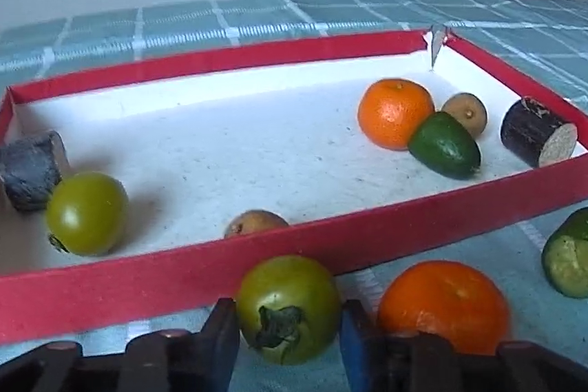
> To place the dark green fruit at column 442, row 142 at the green tomato at column 289, row 301, which direction across the image would it travel, left or right?
(a) right (b) left
(b) left
> Which way, left or right, should the red shallow box at column 208, row 136 be dragged across the image to reach the dark green fruit at column 442, row 142?
(a) left (b) right
(b) right
> The gripper's maximum opening is 20 mm. Is the dark green fruit at column 442, row 142 too wide to go between the fingers?
(a) Yes (b) No
(a) Yes
> Down or up: in the picture, where is the dark green fruit at column 442, row 142 compared with the green tomato at column 289, row 301?
(a) down (b) up
(b) up
> Is the dark green fruit at column 442, row 142 closer to the camera than the green tomato at column 289, row 301? Select closer if so, farther if not.
(a) closer (b) farther
(b) farther
> In this wrist-camera image, is the green tomato at column 289, row 301 closer to the camera than the red shallow box at column 208, row 136 or farther from it?
(a) farther (b) closer
(b) closer
> Is the red shallow box at column 208, row 136 down or up from the green tomato at column 289, row 301 as it appears in the image?
(a) down (b) up
(b) up
